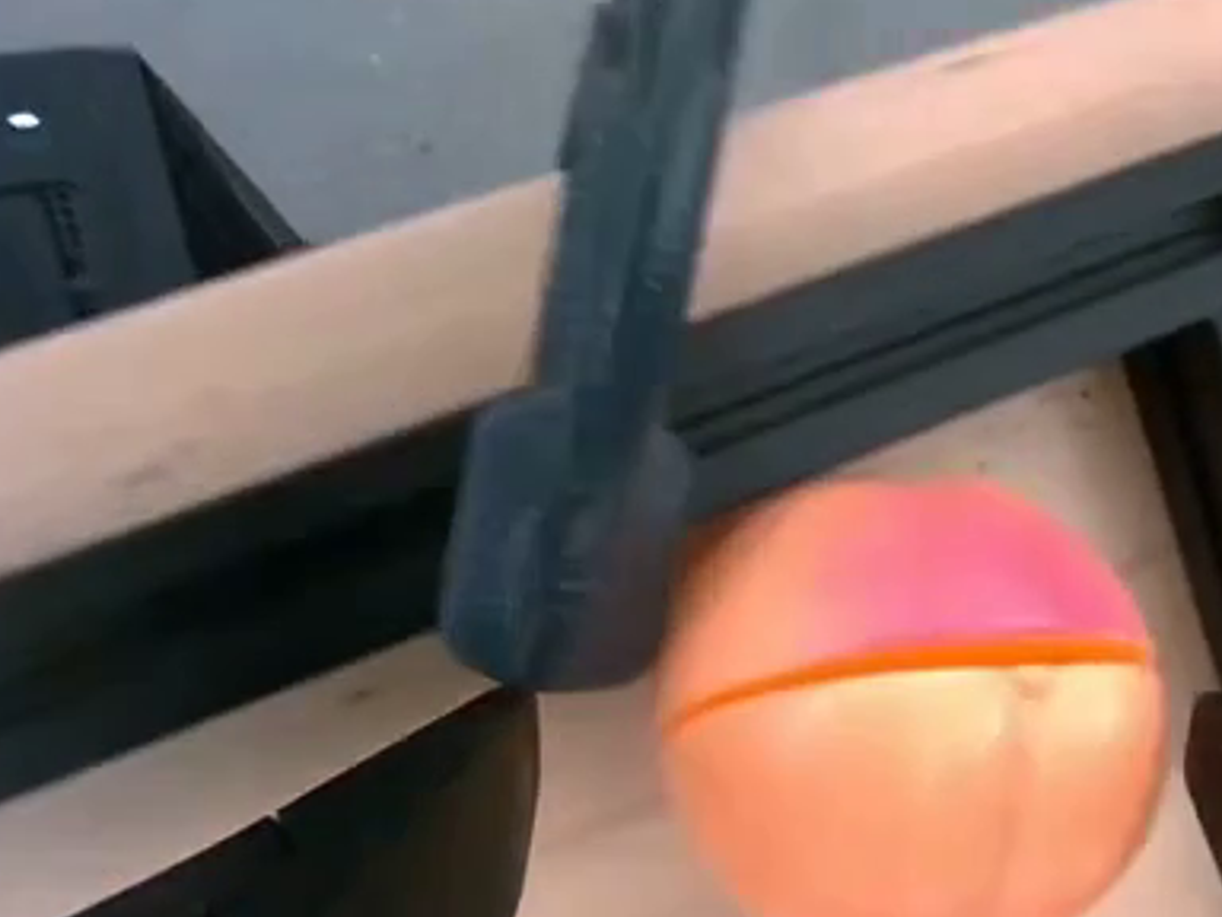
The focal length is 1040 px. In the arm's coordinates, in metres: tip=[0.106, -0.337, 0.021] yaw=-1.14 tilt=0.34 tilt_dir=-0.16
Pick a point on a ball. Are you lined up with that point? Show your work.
Ball: pixel (908, 727)
Spot straight below the gripper: (854, 736)
Error right in the picture ≈ 0.001 m
Error up in the picture ≈ 0.004 m
Picture right, in the arm's axes = (cos(yaw), sin(yaw)) = (cos(-1.14), sin(-1.14)) = (0.418, -0.909)
Picture up, in the arm's axes = (-sin(yaw), cos(yaw)) = (0.909, 0.418)
Move = error right × picture right + error up × picture up = 0.001 × (0.418, -0.909) + 0.004 × (0.909, 0.418) = (0.004, 0.001) m
Goal = tip + move = (0.106, -0.337) + (0.004, 0.001) = (0.110, -0.336) m
Length of the move = √(0.004² + 0.001²) = 0.004 m
Lined up (within 0.02 m)? 0.004 < 0.02, so yes
